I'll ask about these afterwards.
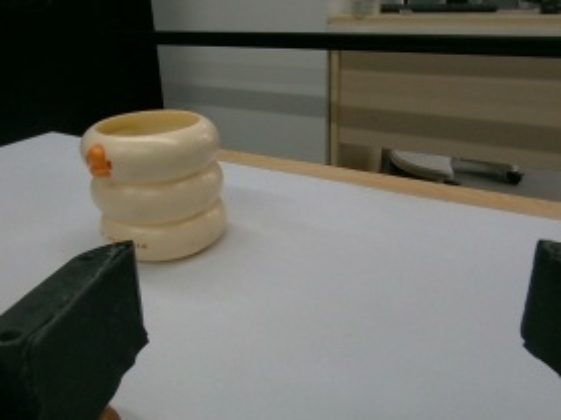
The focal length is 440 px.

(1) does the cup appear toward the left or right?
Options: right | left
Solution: left
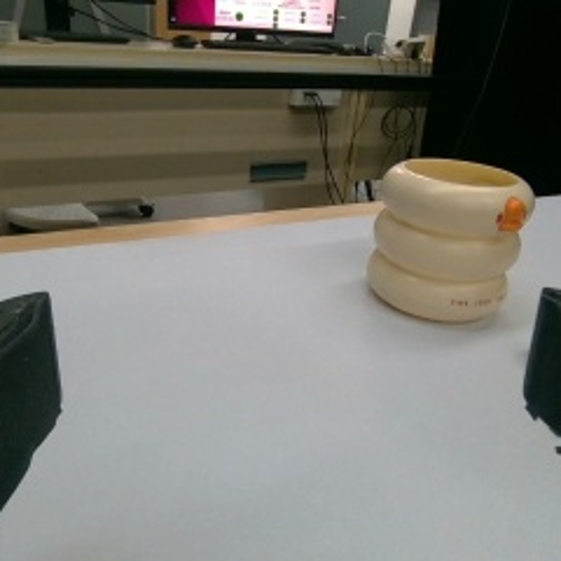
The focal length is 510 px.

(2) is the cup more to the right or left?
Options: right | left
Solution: right
